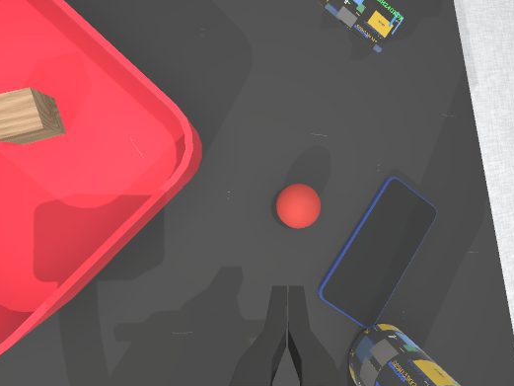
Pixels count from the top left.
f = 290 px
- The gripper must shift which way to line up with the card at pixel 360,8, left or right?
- The card at pixel 360,8? right.
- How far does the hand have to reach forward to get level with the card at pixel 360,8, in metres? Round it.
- The card at pixel 360,8 is 0.25 m ahead.
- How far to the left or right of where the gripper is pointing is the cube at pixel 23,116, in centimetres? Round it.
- Roughly 19 cm to the left for the cube at pixel 23,116.
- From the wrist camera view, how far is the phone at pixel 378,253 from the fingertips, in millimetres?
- Estimated at 177 mm.
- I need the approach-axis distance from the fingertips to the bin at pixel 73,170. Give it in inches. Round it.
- Roughly 5 in ahead of the tips.
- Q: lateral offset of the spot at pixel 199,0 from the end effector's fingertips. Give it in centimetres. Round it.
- Roughly 8 cm to the left.
